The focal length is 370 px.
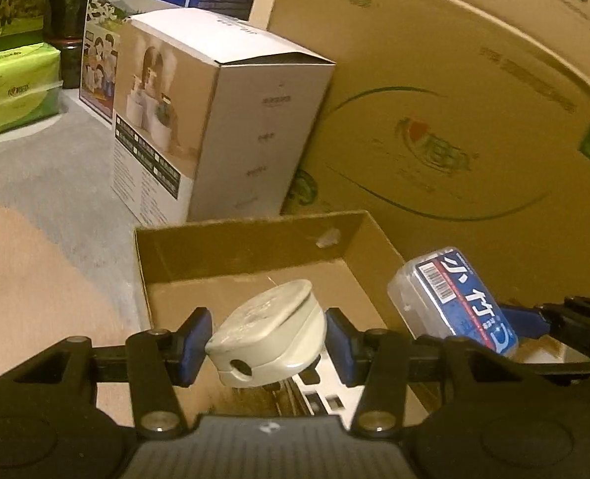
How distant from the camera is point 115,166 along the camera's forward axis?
32.8 cm

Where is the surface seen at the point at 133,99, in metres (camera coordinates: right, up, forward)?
(-0.130, 0.114, 0.264)

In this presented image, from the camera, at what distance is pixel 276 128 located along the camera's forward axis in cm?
28.7

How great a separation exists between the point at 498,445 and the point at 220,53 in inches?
9.31

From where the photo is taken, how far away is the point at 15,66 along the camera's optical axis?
1.020 feet

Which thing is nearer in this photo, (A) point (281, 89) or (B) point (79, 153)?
(A) point (281, 89)

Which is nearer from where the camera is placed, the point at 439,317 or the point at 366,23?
the point at 439,317

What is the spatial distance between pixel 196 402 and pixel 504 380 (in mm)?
206

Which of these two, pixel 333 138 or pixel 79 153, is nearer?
pixel 333 138

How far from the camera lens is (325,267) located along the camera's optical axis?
0.36m

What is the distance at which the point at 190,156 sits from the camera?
242 millimetres

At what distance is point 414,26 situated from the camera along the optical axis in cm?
24.6

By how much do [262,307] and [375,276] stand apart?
8.47 inches

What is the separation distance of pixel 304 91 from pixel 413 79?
90 mm

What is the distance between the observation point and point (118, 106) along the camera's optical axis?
28.3cm

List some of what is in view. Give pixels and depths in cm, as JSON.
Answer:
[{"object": "white power plug", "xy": [267, 340], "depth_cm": 12.5}, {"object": "white appliance box", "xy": [225, 120], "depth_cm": 23.5}, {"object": "large brown carton", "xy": [477, 110], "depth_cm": 24.9}, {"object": "shallow open cardboard box", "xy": [240, 249], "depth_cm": 29.5}]

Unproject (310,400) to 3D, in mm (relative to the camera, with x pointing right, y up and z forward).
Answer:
(12, -114, 244)

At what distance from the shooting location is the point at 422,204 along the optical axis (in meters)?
0.31
